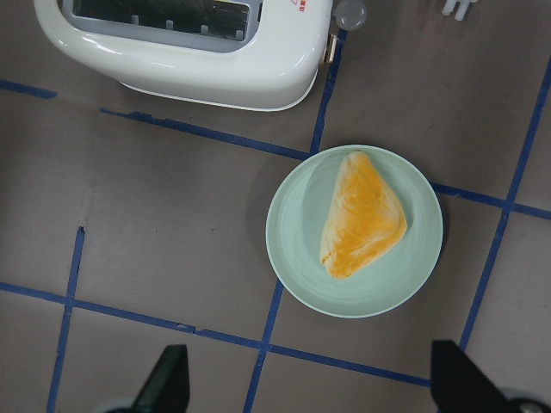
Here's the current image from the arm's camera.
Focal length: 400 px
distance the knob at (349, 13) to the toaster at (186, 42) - 12.7 centimetres
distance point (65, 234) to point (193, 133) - 19.6 centimetres
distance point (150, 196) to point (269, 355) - 24.2 centimetres
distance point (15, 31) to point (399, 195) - 47.1 centimetres
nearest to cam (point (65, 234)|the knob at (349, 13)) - The knob at (349, 13)
